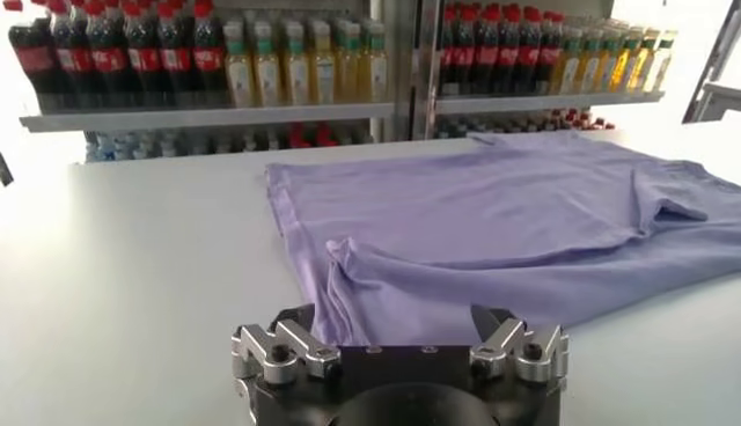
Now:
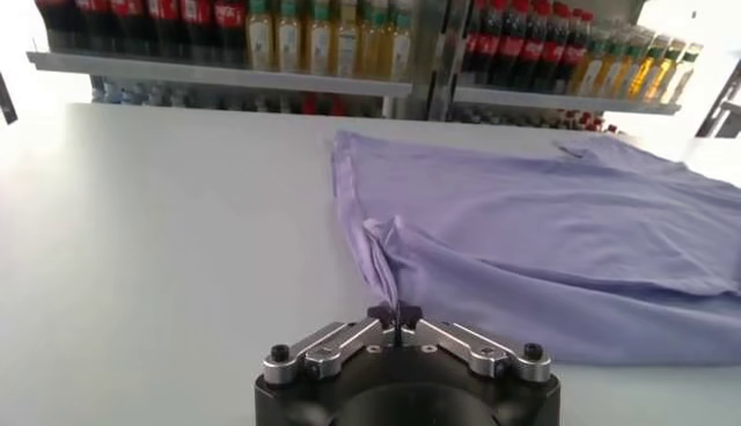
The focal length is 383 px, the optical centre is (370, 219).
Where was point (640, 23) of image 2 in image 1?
[614, 16]
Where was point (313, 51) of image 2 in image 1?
[293, 83]
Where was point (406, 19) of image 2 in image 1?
[380, 41]
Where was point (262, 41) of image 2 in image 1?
[242, 79]
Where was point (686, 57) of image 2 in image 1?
[662, 44]
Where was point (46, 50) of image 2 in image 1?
[38, 113]
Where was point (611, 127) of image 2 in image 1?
[599, 121]
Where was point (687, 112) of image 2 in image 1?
[670, 98]
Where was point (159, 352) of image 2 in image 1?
[133, 411]
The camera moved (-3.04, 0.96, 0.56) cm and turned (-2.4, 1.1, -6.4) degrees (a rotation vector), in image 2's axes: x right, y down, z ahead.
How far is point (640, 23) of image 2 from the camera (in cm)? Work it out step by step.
Match in image 1: (614, 16)
Lens distortion: small
Without the rotation = (614, 16) rotated by (2.4, -1.1, 6.4) degrees = (631, 26)
Shift in x = 631 - 640 = -9 px, too small to triangulate
Depth: about 145.3 cm
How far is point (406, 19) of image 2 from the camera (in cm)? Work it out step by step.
Match in image 1: (380, 41)
Lens distortion: small
Without the rotation = (380, 41) rotated by (2.4, -1.1, 6.4) degrees = (394, 23)
Shift in x = 394 - 406 = -12 px
Pixels from centre = 394 - 370 = 24 px
Depth = (focal length * move right - pixels from centre * move ahead) / shift = (383 * (-3.04) - 24 * 0.56) / (-12) = (-1164.32 - 13.44) / (-12) = -1177.76 / (-12) = 98.1 cm
